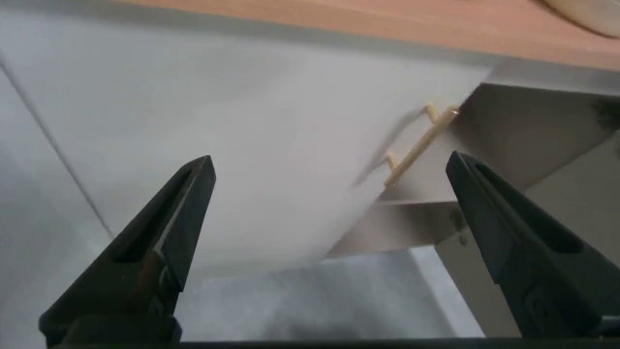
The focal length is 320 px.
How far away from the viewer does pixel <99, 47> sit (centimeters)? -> Approx. 17.2 cm
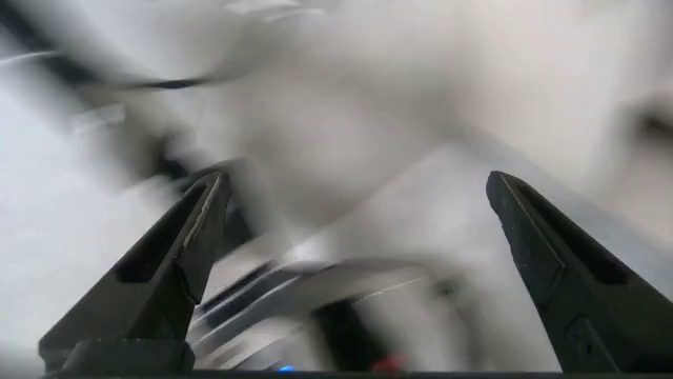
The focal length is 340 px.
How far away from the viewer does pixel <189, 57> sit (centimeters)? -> Approx. 63.3 cm
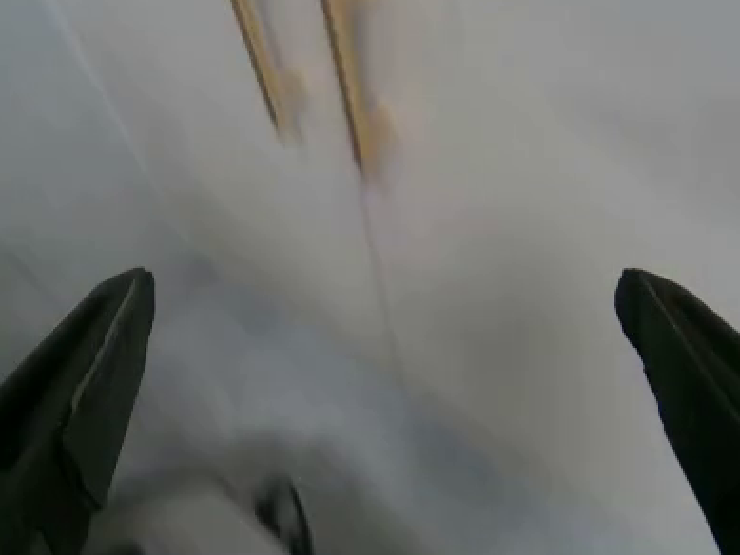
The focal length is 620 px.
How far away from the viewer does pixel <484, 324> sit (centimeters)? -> Approx. 53.3 cm
